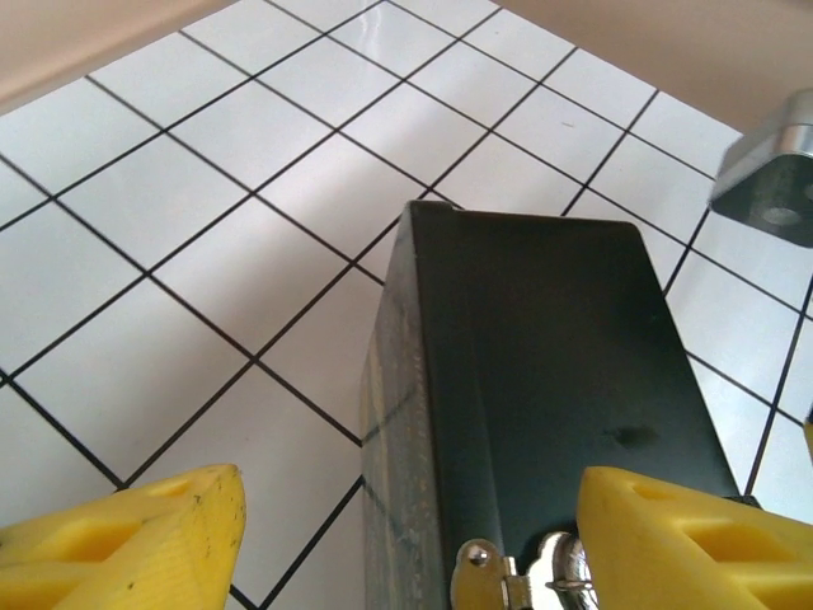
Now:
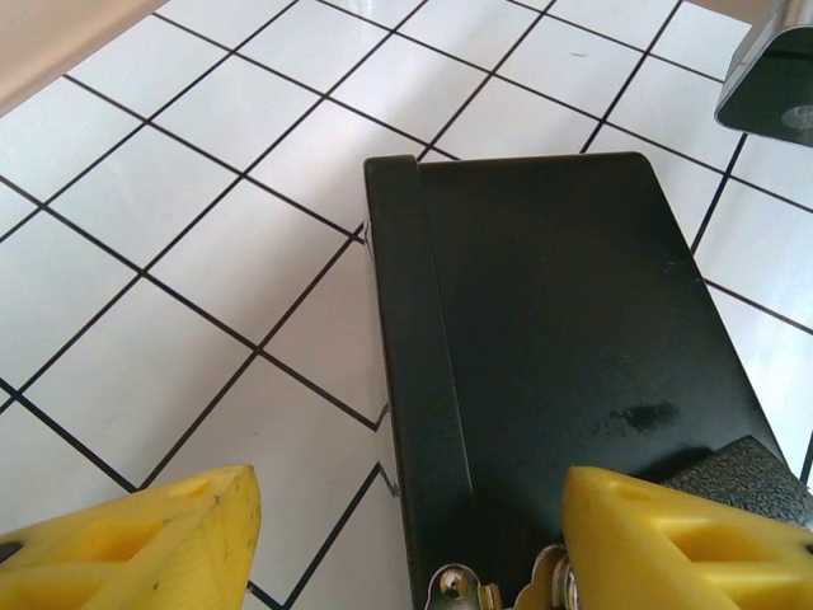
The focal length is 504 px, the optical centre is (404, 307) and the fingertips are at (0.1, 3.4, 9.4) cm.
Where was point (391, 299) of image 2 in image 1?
[430, 321]
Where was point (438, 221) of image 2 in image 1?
[470, 261]
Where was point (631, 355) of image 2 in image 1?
[619, 385]
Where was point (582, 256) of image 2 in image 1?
[583, 302]
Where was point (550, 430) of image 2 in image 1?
[555, 440]
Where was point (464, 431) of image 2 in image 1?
[488, 434]
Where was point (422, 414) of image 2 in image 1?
[456, 418]
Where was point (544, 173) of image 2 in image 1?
[554, 231]
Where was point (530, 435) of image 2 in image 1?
[539, 442]
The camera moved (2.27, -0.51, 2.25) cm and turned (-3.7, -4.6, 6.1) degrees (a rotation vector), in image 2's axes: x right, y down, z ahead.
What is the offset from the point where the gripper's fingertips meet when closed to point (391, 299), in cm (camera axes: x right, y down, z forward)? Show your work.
In image 1: (430, 321)
Lens distortion: small
With the camera's turn undone = (430, 321) rotated by (3.7, 4.6, -6.1) degrees = (470, 283)
Shift in x = 470 - 391 = 79 px
Pixels from centre = 470 - 404 = 66 px
Depth = (focal length × move right - pixels from centre × move ahead) / shift = (504 × 2.27 - 66 × 2.25) / 79 = (1144.08 - 148.5) / 79 = 995.58 / 79 = 12.6 cm
Right of the camera = (x - centre x) × depth / focal length = (391 - 404) × 12.6 / 504 = -0.3 cm
Down from the camera = (y - centre y) × depth / focal length = (299 - 307) × 12.6 / 504 = -0.2 cm
Offset = (right, down, depth) - fingertips = (-0.3, -0.2, 12.6) - (0.1, 3.4, 9.4) = (-0.4, -3.6, 3.2) cm
Is that point where the fingertips would close? no
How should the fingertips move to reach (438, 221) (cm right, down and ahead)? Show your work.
In image 1: (470, 261)
Lens distortion: small
With the camera's turn undone = (470, 261) rotated by (3.7, 4.6, -6.1) degrees = (505, 218)
Shift in x = 505 - 438 = 67 px
Pixels from centre = 505 - 404 = 101 px
Depth = (focal length × move right - pixels from centre × move ahead) / shift = (504 × 2.27 - 101 × 2.25) / 67 = (1144.08 - 227.25) / 67 = 916.83 / 67 = 13.7 cm
Right of the camera = (x - centre x) × depth / focal length = (438 - 404) × 13.7 / 504 = 0.9 cm
Down from the camera = (y - centre y) × depth / focal length = (221 - 307) × 13.7 / 504 = -2.3 cm
Offset = (right, down, depth) - fingertips = (0.9, -2.3, 13.7) - (0.1, 3.4, 9.4) = (0.8, -5.7, 4.3) cm
Is that point where the fingertips would close? no
